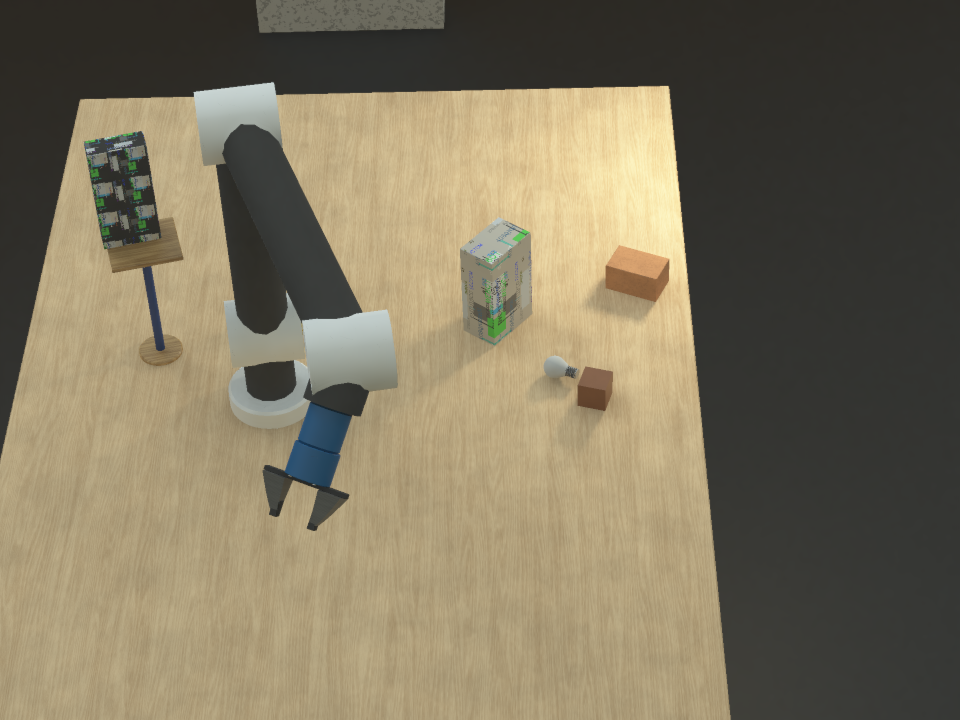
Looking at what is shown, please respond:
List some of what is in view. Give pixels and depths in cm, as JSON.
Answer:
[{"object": "box", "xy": [496, 281], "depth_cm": 345.6}, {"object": "block", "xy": [595, 388], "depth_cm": 339.9}]

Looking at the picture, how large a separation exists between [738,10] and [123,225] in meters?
2.372

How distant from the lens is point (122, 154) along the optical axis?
3.288 metres

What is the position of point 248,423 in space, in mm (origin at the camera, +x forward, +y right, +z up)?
(3418, -347, -95)

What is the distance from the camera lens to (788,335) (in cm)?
452.4

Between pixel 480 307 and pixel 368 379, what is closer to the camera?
pixel 368 379

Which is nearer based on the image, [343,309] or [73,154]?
[343,309]

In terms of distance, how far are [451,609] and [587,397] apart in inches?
17.46

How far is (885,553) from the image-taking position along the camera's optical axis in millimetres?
4091

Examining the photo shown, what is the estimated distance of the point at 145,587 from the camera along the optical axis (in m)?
3.193

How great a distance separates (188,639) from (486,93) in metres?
1.309

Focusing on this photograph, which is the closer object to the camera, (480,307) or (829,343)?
(480,307)

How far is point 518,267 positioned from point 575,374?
0.189 m

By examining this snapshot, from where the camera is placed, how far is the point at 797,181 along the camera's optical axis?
16.014 feet

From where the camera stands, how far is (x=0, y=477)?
3.360m

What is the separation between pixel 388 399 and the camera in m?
3.458

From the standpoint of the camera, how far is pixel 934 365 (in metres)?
4.447

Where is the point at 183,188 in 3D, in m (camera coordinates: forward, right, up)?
(3.852, -0.501, 0.290)
